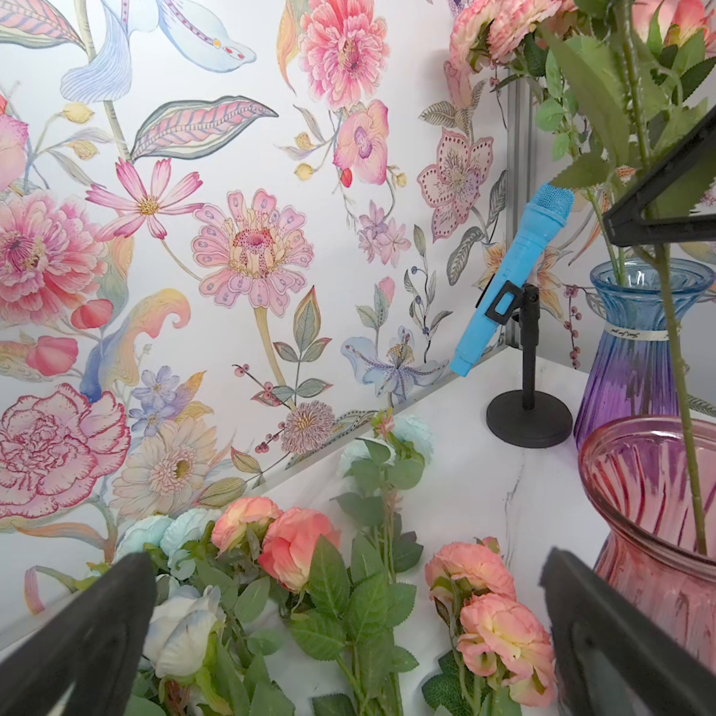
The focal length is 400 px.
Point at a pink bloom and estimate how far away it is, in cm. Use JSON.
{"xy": [39, 458], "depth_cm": 42.0}
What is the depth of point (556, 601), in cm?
9.0
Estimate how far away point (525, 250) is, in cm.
46.3
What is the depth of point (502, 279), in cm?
47.5
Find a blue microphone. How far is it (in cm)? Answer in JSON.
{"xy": [548, 210], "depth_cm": 44.5}
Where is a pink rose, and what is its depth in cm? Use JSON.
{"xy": [293, 535], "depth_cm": 36.6}
